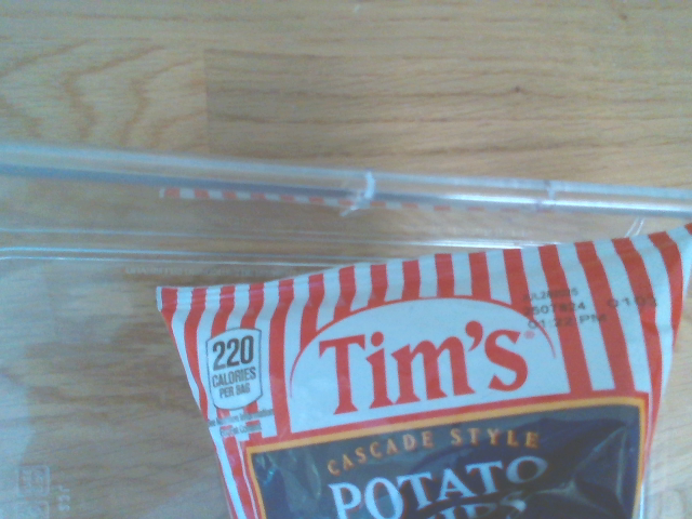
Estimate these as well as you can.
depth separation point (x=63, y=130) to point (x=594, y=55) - 5.3cm.
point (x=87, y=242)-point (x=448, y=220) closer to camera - Point (x=87, y=242).
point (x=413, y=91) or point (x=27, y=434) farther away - Point (x=413, y=91).
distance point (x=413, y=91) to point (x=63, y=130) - 10.8cm.
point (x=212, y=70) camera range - 19.8cm.
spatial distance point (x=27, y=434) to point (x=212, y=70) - 11.6cm.
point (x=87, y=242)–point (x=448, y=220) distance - 11.4cm.
